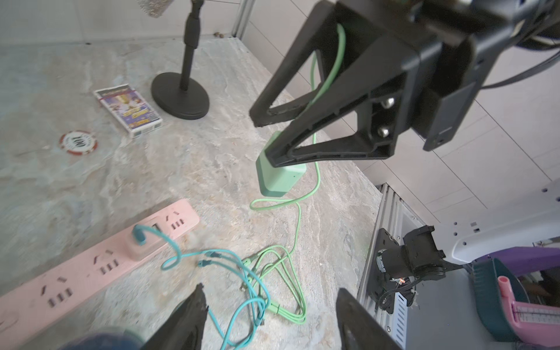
- wrist frame vert delta from the gripper's centerline to the green adapter seen at (x=280, y=176): up by 21mm
- approach-axis distance from the fingertips to the green adapter seen at (x=280, y=176): 82mm
